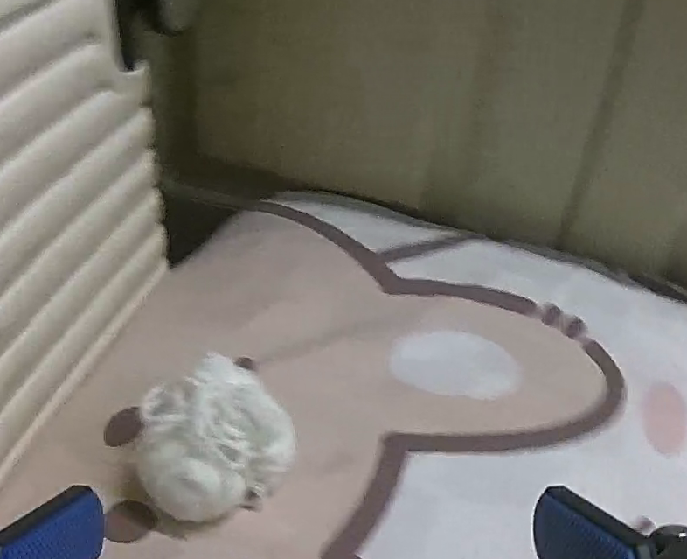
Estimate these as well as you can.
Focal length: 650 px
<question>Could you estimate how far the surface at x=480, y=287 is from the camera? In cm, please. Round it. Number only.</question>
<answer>36</answer>
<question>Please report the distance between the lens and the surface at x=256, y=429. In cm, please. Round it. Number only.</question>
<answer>24</answer>
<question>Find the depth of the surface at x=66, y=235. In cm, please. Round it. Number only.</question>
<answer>27</answer>
